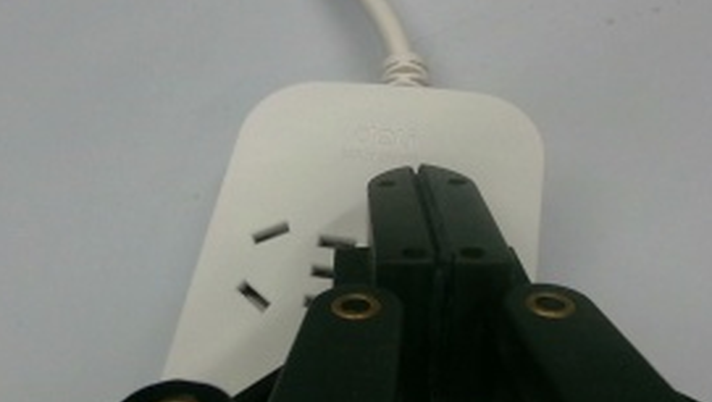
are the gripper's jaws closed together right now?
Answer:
Yes, the two jaws are together with only a thin gap between them.
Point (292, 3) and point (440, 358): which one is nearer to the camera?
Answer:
Of point (292, 3) and point (440, 358), nearest the camera position is point (440, 358).
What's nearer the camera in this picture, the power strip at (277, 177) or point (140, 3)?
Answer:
From the camera's viewpoint, the closer of the power strip at (277, 177) and point (140, 3) is the power strip at (277, 177).
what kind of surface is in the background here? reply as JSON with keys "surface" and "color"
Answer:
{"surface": "plain, smooth-looking flat surface", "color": "light grey"}
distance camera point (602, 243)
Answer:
The depth of point (602, 243) is 5 inches.
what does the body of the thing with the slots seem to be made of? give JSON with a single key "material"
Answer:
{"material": "plastic"}
